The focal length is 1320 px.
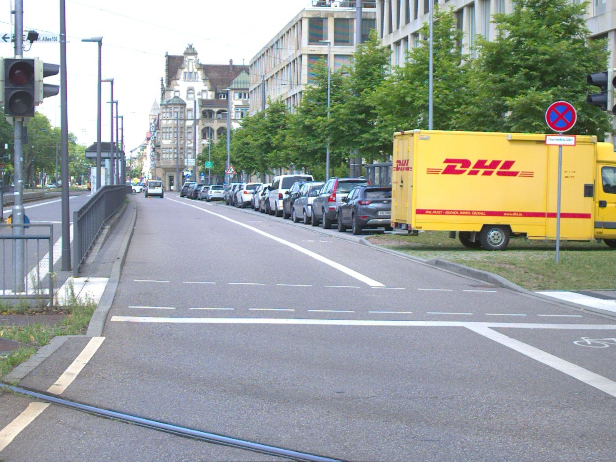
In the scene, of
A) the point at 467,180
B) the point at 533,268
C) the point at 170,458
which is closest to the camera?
the point at 170,458

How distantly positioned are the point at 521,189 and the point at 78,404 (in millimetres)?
23829

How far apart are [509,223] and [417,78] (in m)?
17.8

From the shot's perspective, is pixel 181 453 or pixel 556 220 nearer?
pixel 181 453

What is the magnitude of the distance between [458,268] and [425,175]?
9513 mm

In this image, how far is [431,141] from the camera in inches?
1207

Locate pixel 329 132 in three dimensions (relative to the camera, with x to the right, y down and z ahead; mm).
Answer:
(1204, -5498, 73919)

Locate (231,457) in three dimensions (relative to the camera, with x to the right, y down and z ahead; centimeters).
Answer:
(-39, 115, 672)

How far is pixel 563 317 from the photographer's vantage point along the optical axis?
13.9 meters

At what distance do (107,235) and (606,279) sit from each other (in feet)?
31.5

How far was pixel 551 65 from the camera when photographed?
3639cm

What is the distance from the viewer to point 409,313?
1382 centimetres

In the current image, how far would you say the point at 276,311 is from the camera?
44.7 ft

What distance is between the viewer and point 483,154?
101 ft

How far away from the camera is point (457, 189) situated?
3079cm

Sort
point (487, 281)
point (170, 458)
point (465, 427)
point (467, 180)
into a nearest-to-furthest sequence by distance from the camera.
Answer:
point (170, 458), point (465, 427), point (487, 281), point (467, 180)

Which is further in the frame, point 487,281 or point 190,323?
point 487,281

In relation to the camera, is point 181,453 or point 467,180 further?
point 467,180

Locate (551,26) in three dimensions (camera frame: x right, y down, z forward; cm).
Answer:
(660, -552, 3592)

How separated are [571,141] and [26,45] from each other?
17.4 metres

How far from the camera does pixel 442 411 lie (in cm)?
821

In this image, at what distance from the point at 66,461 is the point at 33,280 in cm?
1040

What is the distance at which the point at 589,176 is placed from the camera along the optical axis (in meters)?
31.3
